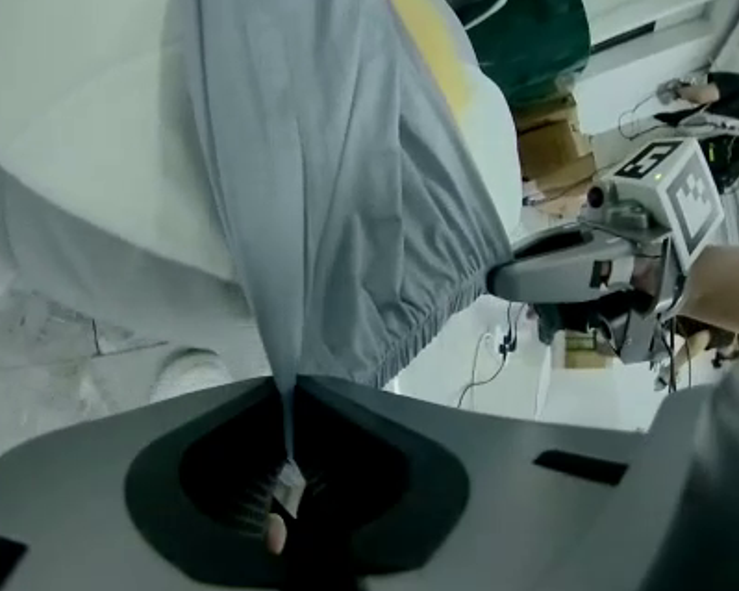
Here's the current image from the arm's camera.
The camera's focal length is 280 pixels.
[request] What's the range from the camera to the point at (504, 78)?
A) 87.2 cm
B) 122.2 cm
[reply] B)
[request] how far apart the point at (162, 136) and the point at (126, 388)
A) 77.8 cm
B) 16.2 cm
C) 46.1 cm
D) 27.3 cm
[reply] D)
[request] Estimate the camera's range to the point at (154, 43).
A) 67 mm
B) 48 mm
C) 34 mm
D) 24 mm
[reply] A)
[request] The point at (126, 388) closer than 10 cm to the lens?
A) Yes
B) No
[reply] B)
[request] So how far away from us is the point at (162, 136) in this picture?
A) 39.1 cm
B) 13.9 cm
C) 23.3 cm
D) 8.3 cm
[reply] D)
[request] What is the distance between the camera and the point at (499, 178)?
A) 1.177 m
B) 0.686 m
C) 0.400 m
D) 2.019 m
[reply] C)
